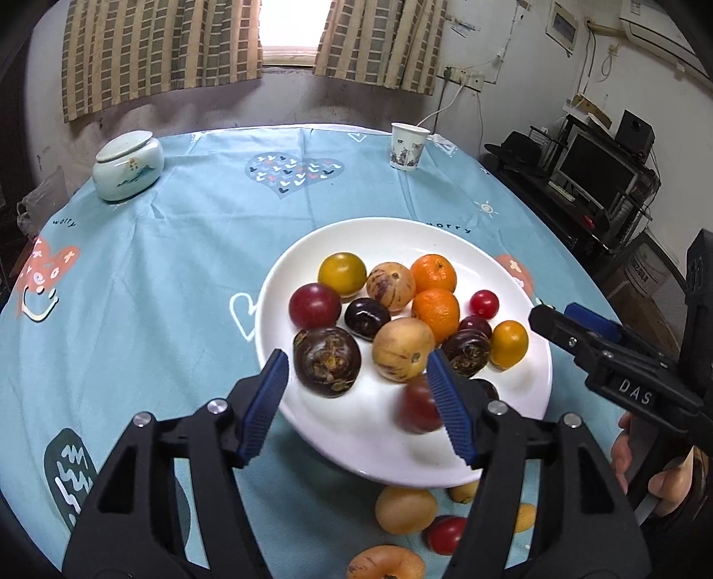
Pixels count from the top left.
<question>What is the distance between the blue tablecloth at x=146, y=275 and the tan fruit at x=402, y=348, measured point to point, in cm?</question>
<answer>25.3 cm</answer>
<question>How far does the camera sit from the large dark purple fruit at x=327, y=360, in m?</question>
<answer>The camera is 0.165 m from the large dark purple fruit at x=327, y=360.</answer>
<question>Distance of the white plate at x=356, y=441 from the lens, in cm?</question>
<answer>It's roughly 15.4 cm from the lens.</answer>
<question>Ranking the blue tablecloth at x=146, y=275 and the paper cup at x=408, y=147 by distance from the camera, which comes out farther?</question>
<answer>The paper cup is further.</answer>
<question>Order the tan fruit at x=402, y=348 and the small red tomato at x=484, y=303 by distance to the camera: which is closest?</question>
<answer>Closer: the tan fruit</answer>
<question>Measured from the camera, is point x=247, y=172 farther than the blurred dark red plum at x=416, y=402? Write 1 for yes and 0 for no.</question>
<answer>1</answer>
